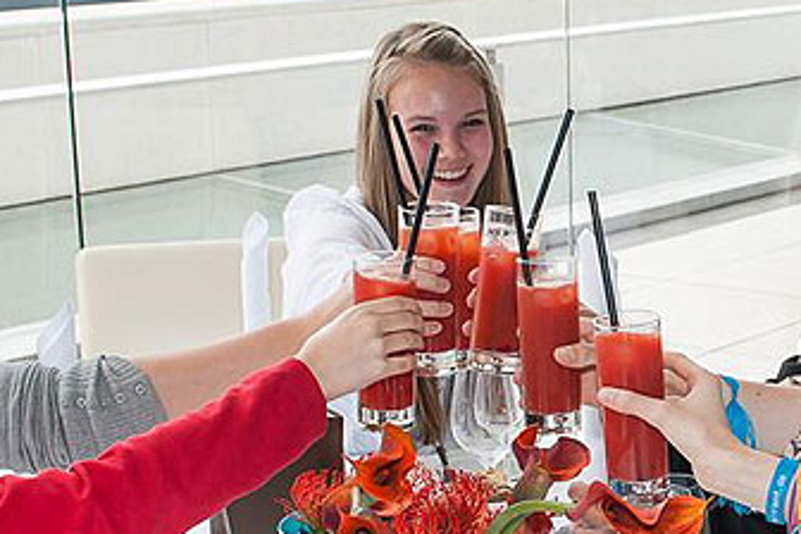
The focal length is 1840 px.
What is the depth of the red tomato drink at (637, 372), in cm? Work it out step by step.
Edge pixels: (634, 312), (644, 497)
Physical size ≈ 19.0 cm
Apparent size = sqrt((644 - 634)^2 + (497 - 312)^2) = 185 px
Depth = focal length * physical size / apparent size = 1840 * 19.0 / 185 = 189.0 cm
